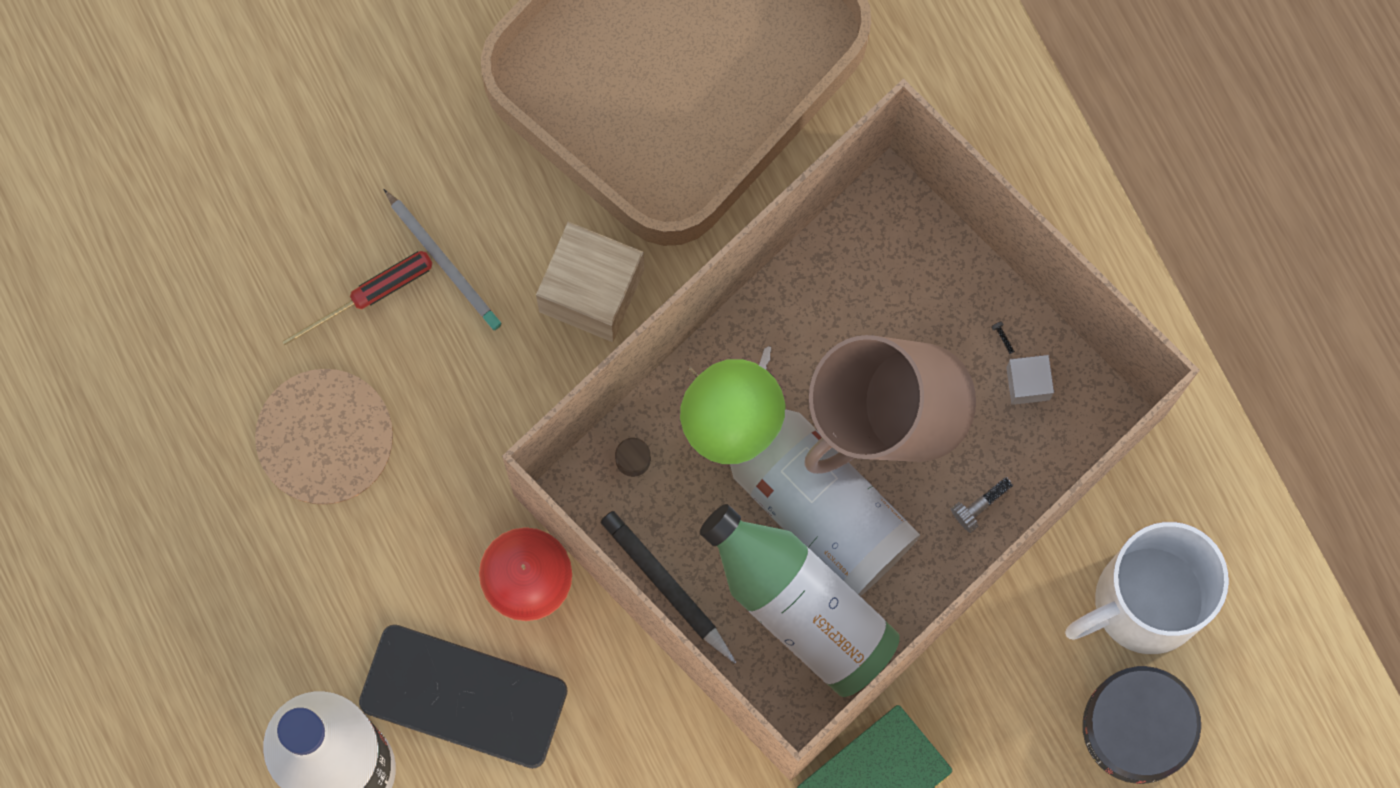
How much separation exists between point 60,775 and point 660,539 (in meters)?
0.480

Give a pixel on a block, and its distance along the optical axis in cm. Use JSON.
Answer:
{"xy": [1030, 379], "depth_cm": 254.3}

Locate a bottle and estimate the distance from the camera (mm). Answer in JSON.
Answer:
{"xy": [326, 745], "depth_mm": 2258}

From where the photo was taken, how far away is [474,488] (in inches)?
100.66

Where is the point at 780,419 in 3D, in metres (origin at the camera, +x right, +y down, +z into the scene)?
(0.058, 0.019, 2.453)

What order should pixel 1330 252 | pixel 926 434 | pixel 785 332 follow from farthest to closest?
pixel 1330 252 > pixel 785 332 > pixel 926 434

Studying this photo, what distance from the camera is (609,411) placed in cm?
256.4

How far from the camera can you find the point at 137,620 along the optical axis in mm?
2536

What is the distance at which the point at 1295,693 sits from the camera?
8.300 ft

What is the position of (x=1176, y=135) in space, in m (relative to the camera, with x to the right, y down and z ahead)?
(0.466, -0.253, 3.303)

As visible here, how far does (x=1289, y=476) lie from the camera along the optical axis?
323.8 centimetres

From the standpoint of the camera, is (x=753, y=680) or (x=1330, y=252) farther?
(x=1330, y=252)

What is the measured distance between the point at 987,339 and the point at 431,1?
1.662 feet

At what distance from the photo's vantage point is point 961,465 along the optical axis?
8.396 feet

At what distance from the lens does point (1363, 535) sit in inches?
127.06

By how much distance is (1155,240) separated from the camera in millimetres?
3283

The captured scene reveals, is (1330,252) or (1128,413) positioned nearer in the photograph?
(1128,413)

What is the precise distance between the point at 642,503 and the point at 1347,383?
97.5 centimetres

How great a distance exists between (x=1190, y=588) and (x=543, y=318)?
53.1 centimetres
